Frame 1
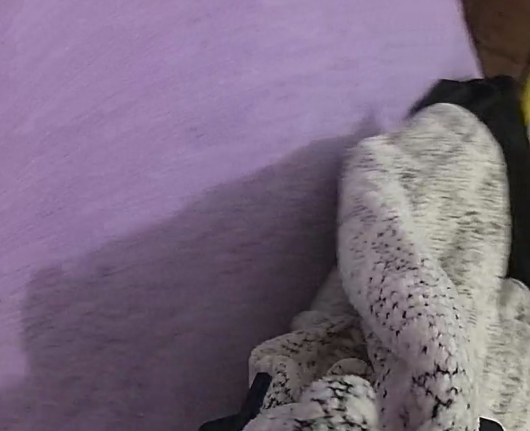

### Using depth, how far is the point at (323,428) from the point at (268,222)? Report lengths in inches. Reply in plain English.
The Euclidean distance from the point at (323,428) to the point at (268,222) measures 5 inches.

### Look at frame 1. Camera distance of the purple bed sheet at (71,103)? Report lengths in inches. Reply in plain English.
The scene depth at the purple bed sheet at (71,103) is 5 inches.

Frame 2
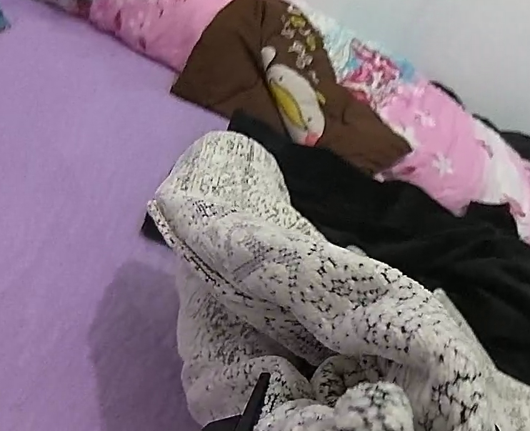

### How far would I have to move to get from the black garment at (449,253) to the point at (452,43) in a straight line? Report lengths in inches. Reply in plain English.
Between the black garment at (449,253) and the point at (452,43), the distance is 30 inches.

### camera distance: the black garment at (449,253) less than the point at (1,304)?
No

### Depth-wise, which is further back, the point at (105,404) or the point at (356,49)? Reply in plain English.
When the point at (105,404) and the point at (356,49) are compared by camera distance, the farther is the point at (356,49).

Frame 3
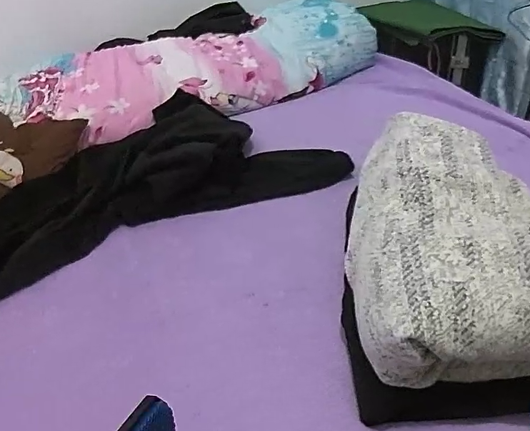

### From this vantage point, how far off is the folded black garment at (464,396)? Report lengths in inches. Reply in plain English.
The folded black garment at (464,396) appears at a camera distance of 15 inches.

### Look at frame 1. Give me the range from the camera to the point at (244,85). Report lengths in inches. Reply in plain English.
The point at (244,85) sits 8 inches from the camera.

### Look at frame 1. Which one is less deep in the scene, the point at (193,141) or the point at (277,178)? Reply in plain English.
Weighing the point at (193,141) against the point at (277,178) for camera distance, the nearer is the point at (193,141).

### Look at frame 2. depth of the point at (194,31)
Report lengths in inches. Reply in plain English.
Looking through the camera, the point at (194,31) is about 31 inches away.

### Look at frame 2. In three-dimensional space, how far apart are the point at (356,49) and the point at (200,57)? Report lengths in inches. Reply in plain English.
From the point at (356,49) to the point at (200,57) it is 16 inches.

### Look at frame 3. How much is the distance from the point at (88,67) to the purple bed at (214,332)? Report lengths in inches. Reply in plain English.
The estimated distance from the purple bed at (214,332) to the point at (88,67) is 34 inches.

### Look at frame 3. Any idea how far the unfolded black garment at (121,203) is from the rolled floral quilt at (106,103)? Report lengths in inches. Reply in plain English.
The 3D distance between the unfolded black garment at (121,203) and the rolled floral quilt at (106,103) comes to 15 inches.

